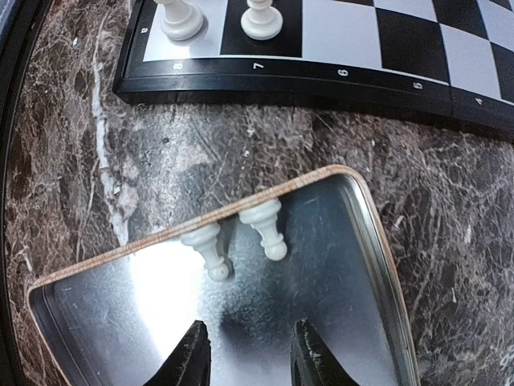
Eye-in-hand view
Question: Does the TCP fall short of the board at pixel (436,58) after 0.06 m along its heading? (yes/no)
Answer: no

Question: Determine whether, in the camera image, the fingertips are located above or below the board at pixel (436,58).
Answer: below

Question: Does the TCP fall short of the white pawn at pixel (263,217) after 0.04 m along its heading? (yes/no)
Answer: no

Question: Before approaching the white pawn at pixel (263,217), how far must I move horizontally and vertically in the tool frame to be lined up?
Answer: right 0.004 m, up 0.039 m

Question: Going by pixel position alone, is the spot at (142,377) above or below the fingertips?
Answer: below

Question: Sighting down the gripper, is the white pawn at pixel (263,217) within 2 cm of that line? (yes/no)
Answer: no

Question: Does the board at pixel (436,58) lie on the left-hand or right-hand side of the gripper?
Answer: right

